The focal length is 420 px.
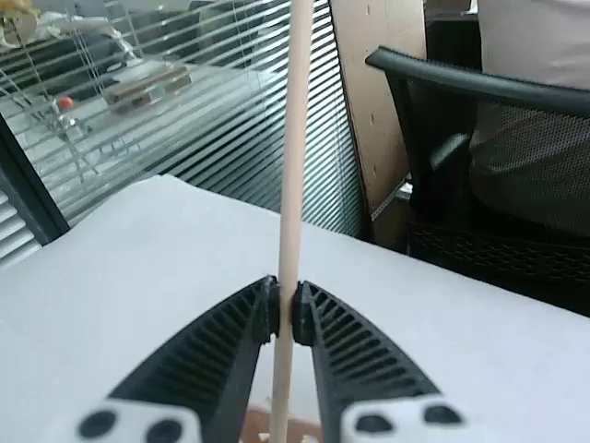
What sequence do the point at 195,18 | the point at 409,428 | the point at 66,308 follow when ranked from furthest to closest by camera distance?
the point at 195,18 > the point at 66,308 > the point at 409,428

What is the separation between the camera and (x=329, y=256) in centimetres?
48.4

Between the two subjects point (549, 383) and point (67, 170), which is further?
point (67, 170)

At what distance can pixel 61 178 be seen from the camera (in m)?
0.600

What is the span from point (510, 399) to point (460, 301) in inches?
3.88

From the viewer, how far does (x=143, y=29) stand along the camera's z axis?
0.636m

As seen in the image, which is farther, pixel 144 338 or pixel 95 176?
pixel 95 176

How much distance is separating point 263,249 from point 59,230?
0.291m

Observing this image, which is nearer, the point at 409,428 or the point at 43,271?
the point at 409,428

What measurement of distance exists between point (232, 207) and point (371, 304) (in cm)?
24.6

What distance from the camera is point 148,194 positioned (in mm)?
636

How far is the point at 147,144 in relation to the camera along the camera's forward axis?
0.697 m

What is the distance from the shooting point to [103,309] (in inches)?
18.66

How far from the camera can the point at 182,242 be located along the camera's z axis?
54.0 cm

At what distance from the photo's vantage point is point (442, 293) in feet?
1.385

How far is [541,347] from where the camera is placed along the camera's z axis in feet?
1.196

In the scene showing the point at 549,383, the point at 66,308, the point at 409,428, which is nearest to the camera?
the point at 409,428

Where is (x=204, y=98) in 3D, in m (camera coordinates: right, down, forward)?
(-0.156, -0.212, 0.763)

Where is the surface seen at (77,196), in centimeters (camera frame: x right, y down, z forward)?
(-31.6, -2.8, 62.6)

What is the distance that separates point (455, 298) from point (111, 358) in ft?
1.145

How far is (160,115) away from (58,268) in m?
0.298

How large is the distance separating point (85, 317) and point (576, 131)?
602mm

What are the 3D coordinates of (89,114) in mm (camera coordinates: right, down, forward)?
(-290, -145, 609)
